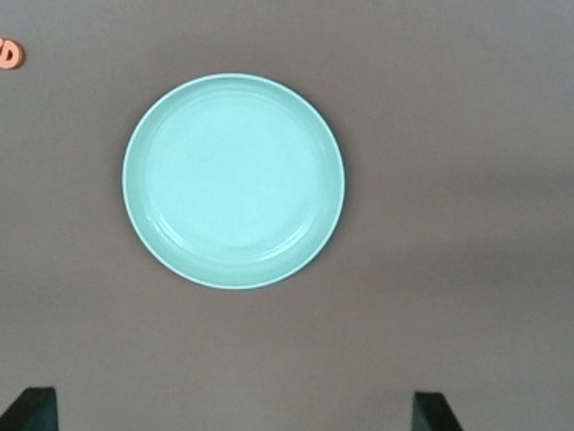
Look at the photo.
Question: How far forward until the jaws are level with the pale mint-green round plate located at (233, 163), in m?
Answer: 0.401 m.

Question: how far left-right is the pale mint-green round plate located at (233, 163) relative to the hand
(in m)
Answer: Left 0.029 m.

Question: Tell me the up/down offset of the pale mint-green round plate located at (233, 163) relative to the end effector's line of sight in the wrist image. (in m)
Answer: Up 0.034 m.

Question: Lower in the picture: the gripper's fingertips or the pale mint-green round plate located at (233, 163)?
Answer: The gripper's fingertips.

